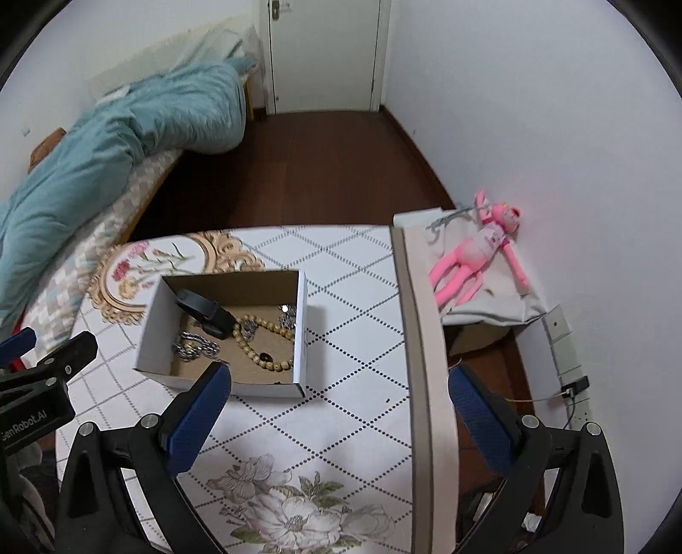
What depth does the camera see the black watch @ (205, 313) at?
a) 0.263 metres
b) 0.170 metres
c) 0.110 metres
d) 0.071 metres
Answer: a
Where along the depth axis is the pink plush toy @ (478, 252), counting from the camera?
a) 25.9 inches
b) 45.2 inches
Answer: a
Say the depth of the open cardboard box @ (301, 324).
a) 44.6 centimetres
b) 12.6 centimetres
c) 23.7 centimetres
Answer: c
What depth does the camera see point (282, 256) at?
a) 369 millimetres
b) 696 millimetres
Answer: a
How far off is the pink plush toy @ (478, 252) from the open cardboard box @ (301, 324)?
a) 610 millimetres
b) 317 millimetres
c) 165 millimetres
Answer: a
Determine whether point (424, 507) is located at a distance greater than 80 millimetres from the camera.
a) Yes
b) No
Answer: a
